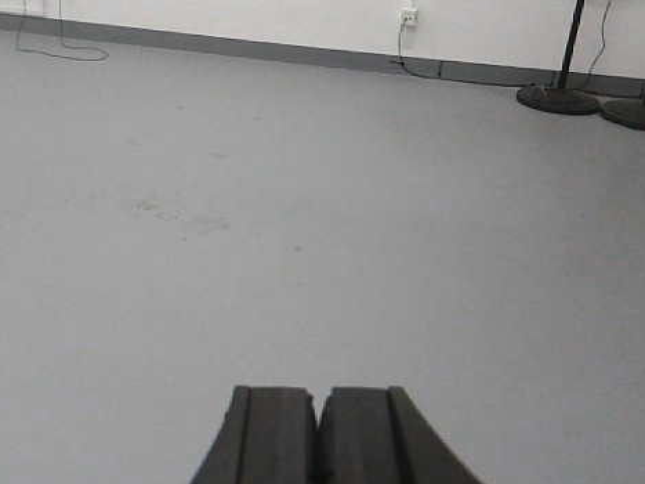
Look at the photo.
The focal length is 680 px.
<question>Distance of the grey skirting seen at (224,46) from the lens? Measure in m. Digits only.</question>
<answer>3.77</answer>
<question>In this picture, how far from the camera is the surface at (0,304)? Measure in m. Digits only.</question>
<answer>1.65</answer>
<question>distance camera the surface at (100,8)
Measure in m. Digits only.</question>
<answer>3.83</answer>
<question>Could you work out the distance between the grey skirting seen at (224,46) and the surface at (397,224)? Measure in m. Digits only.</question>
<answer>2.08</answer>
<question>What's the as-the-crow-flies distance from the surface at (484,49) to the surface at (372,195)? Measure in m. Digits only.</question>
<answer>1.62</answer>
<question>Estimate how far from the lens the surface at (224,472) is. Measure in m. Digits only.</question>
<answer>0.12</answer>
